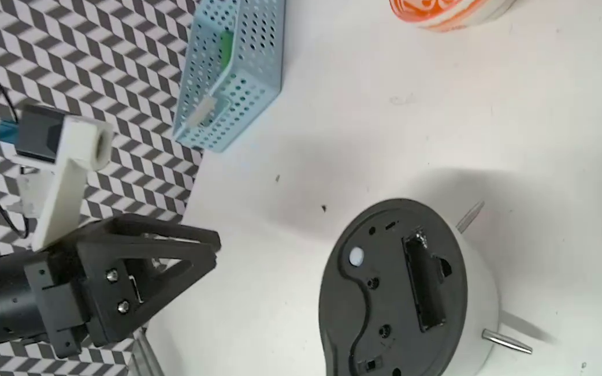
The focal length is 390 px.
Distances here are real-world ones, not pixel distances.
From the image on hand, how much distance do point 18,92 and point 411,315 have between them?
64.2 cm

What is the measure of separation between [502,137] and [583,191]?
0.198 feet

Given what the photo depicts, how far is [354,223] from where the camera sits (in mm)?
255

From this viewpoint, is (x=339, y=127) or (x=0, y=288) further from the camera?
(x=339, y=127)

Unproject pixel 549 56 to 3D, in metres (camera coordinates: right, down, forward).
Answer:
(0.155, -0.076, 0.240)

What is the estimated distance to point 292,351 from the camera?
34.8 cm

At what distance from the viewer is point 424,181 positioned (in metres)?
0.287

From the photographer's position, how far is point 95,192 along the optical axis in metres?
0.660

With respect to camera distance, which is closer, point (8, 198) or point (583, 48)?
point (583, 48)

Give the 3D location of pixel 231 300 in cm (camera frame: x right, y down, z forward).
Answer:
(-8.2, 12.8, 46.3)

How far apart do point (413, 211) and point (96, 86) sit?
599 millimetres

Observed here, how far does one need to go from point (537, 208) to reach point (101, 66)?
2.143 ft

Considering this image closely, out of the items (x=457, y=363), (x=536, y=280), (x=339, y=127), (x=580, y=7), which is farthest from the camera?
(x=339, y=127)

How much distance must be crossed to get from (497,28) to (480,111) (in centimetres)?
6.1

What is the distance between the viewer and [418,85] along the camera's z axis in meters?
0.324

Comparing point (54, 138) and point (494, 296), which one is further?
point (54, 138)

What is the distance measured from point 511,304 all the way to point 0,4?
0.712 m

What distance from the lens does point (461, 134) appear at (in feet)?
0.899

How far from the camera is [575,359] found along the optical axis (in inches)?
7.10

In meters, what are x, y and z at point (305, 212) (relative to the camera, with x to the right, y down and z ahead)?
(0.007, 0.025, 0.396)

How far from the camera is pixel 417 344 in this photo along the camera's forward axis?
19.4 centimetres

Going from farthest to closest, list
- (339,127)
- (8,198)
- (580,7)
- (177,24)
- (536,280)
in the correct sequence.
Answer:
(177,24) > (8,198) > (339,127) > (580,7) > (536,280)

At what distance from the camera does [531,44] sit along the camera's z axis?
0.252 m
